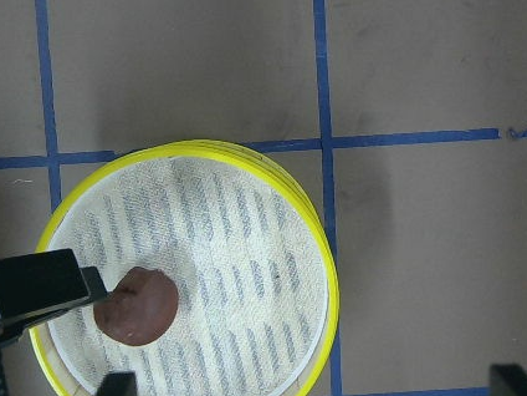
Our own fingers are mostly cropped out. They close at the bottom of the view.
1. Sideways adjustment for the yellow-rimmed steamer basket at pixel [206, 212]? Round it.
Left 6 centimeters
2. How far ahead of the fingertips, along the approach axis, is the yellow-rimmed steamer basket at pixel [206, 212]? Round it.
28 centimeters
